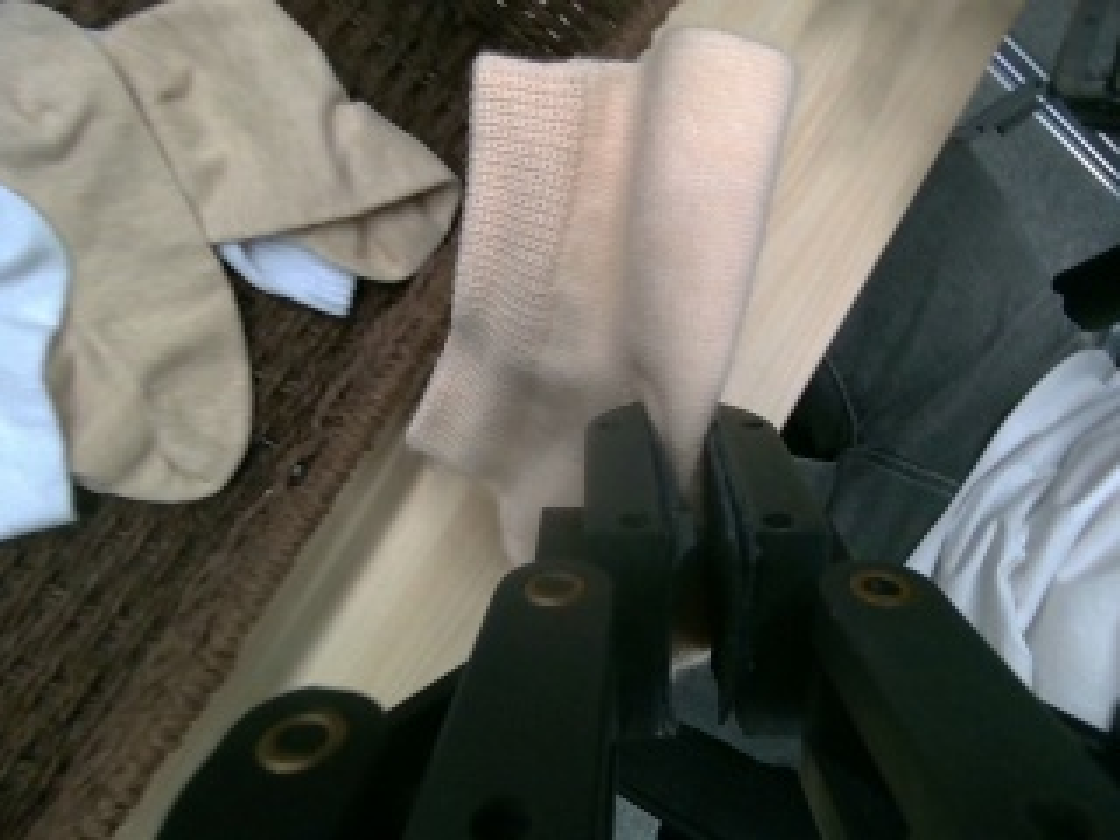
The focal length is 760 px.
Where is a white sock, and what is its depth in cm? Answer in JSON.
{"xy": [278, 267], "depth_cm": 27.3}
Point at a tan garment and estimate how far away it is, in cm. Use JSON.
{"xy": [288, 159], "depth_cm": 26.0}
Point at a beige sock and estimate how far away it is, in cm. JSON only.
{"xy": [624, 148], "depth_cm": 9.2}
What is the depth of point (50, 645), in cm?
25.5
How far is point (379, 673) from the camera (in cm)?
29.3
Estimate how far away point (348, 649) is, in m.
0.290
